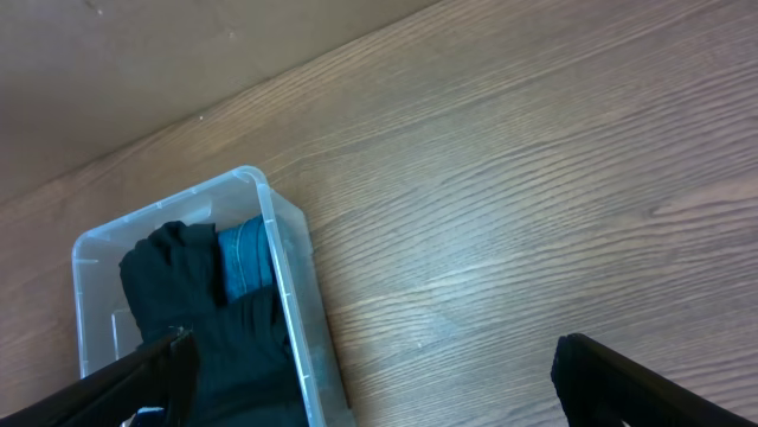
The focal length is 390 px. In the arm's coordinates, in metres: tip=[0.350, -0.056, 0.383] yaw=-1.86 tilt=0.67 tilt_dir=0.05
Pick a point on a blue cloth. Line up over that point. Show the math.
Blue cloth: at (243, 241)
Spot straight below the gripper: (457, 301)
Gap right in the image: about -0.252 m
Gap up in the image: about 0.070 m
Image right, in the arm's axes = (cos(yaw), sin(yaw)) = (cos(-1.86), sin(-1.86)) = (-0.285, -0.958)
Image up, in the arm's axes = (-sin(yaw), cos(yaw)) = (0.958, -0.285)
Move = gap right * image right + gap up * image up = -0.252 * (-0.285, -0.958) + 0.070 * (0.958, -0.285) = (0.139, 0.221) m
Goal = tip + move = (0.350, -0.056) + (0.139, 0.221) = (0.489, 0.165) m
Length of the move = sqrt(0.139^2 + 0.221^2) = 0.261 m
Already lined up (within 0.02 m)? 0.261 >= 0.02, so no
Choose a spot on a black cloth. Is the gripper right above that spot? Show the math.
Black cloth: at (249, 387)
Spot straight below the gripper: (457, 301)
Gap right in the image: about -0.216 m
Gap up in the image: about -0.090 m
Image right, in the arm's axes = (cos(yaw), sin(yaw)) = (cos(-1.86), sin(-1.86)) = (-0.285, -0.958)
Image up, in the arm's axes = (-sin(yaw), cos(yaw)) = (0.958, -0.285)
Move = gap right * image right + gap up * image up = -0.216 * (-0.285, -0.958) + (-0.090) * (0.958, -0.285) = (-0.025, 0.233) m
Goal = tip + move = (0.350, -0.056) + (-0.025, 0.233) = (0.325, 0.177) m
Length of the move = sqrt((-0.025)^2 + 0.233^2) = 0.234 m
Lined up (within 0.02 m)? 0.234 >= 0.02, so no
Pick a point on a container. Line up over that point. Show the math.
Container: at (235, 196)
Spot straight below the gripper: (457, 301)
Gap right in the image: about -0.254 m
Gap up in the image: about 0.122 m
Image right, in the arm's axes = (cos(yaw), sin(yaw)) = (cos(-1.86), sin(-1.86)) = (-0.285, -0.958)
Image up, in the arm's axes = (-sin(yaw), cos(yaw)) = (0.958, -0.285)
Move = gap right * image right + gap up * image up = -0.254 * (-0.285, -0.958) + 0.122 * (0.958, -0.285) = (0.189, 0.209) m
Goal = tip + move = (0.350, -0.056) + (0.189, 0.209) = (0.539, 0.153) m
Length of the move = sqrt(0.189^2 + 0.209^2) = 0.282 m
Already lined up (within 0.02 m)? 0.282 >= 0.02, so no
